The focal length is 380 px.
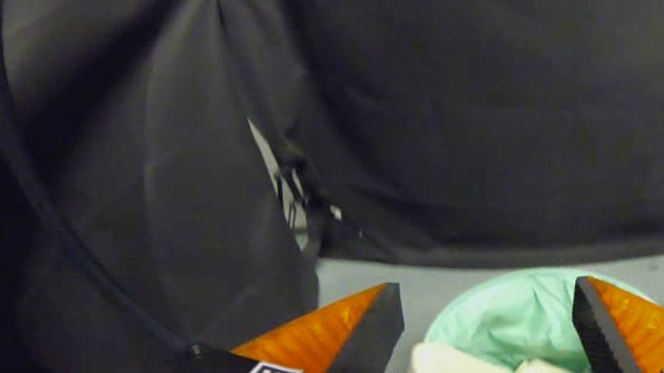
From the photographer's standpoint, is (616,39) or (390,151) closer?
(616,39)

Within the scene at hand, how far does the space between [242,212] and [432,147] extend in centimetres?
48.1

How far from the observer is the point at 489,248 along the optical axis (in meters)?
1.062

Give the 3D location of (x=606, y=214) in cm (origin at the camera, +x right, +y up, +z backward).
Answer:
(74.8, -12.4, -82.5)

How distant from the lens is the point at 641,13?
17.49 inches

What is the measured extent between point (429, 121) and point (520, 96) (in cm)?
21.6

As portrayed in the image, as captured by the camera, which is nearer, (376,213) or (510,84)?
(510,84)

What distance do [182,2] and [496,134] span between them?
0.744m

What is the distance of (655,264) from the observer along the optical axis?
840 millimetres

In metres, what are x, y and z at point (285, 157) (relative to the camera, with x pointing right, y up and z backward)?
(-0.120, 0.079, -0.936)

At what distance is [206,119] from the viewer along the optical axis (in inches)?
27.98

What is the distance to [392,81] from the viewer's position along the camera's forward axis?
752 mm

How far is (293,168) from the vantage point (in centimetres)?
99.0

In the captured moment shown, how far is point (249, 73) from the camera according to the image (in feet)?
2.506

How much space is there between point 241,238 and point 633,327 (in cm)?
81.1

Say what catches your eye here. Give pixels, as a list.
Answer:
- pale green laundry hamper (510, 304)

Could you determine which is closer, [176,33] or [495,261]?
[176,33]

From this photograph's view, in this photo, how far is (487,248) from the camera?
106.4cm
